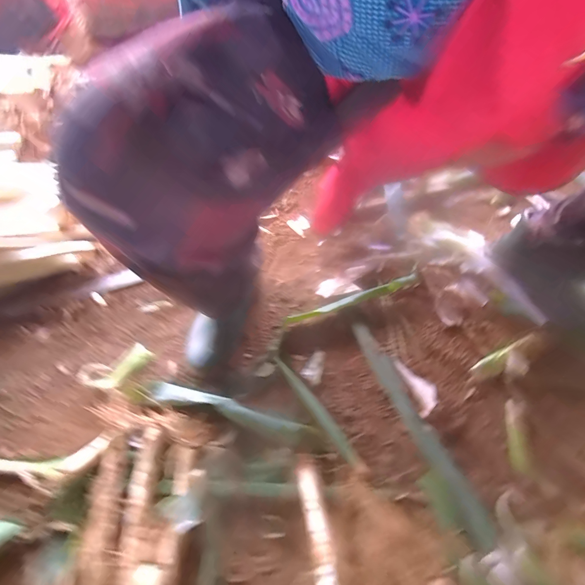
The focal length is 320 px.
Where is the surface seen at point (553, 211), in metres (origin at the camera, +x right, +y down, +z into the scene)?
(0.402, -0.125, 0.489)

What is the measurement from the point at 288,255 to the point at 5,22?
135.7cm

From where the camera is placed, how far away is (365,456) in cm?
44.9

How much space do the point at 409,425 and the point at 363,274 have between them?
0.278 metres

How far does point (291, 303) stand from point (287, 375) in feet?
0.470

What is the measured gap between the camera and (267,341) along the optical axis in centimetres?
56.0

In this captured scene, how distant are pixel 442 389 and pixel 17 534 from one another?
61.2 cm

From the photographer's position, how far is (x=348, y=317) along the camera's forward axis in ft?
1.873

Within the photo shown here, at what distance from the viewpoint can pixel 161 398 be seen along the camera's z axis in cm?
48.7

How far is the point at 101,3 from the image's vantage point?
113.4 cm

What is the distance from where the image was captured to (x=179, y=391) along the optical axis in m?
0.475

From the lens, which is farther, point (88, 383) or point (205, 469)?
point (88, 383)

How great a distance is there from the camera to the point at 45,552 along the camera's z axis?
1.395ft

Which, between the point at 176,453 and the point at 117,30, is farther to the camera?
the point at 117,30

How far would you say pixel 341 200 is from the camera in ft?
2.340

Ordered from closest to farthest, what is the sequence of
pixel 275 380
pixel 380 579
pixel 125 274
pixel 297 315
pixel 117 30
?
pixel 380 579, pixel 275 380, pixel 297 315, pixel 125 274, pixel 117 30

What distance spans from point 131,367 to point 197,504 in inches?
9.83

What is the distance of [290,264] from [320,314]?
5.56 inches

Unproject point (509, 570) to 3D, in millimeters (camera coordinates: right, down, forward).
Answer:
(243, 311, 356)

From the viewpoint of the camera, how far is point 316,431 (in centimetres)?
45.4

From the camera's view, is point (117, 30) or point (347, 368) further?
point (117, 30)

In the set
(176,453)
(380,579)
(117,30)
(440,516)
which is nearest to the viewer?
(380,579)

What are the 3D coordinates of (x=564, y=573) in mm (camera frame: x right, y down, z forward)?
(297, 306, 346)
